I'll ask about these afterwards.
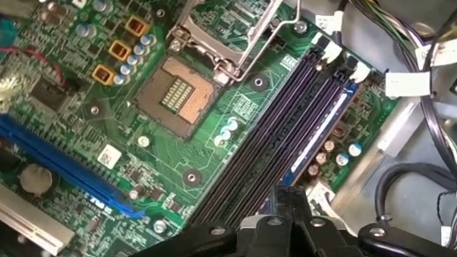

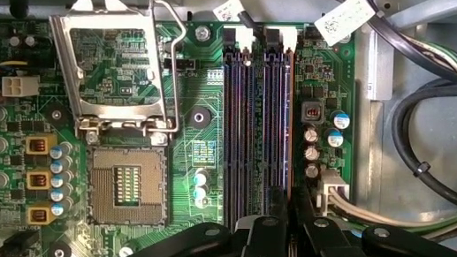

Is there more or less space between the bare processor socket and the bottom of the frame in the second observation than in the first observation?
Less
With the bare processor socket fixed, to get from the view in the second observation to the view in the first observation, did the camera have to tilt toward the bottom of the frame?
Yes
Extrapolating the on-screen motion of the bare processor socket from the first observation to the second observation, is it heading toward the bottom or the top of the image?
The bottom
